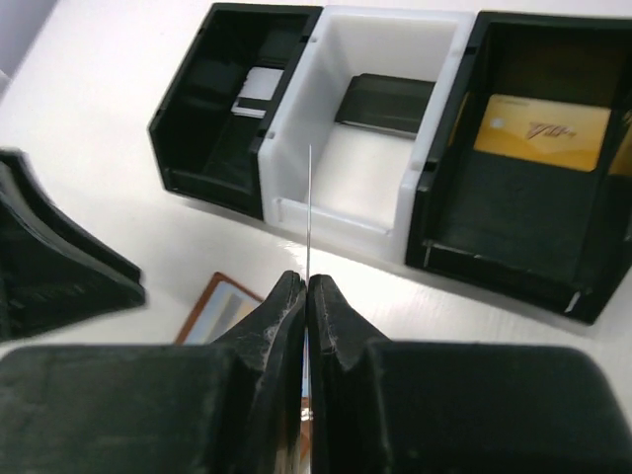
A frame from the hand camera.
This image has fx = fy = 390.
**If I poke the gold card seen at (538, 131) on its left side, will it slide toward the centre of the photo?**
no

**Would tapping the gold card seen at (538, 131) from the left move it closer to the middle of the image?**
no

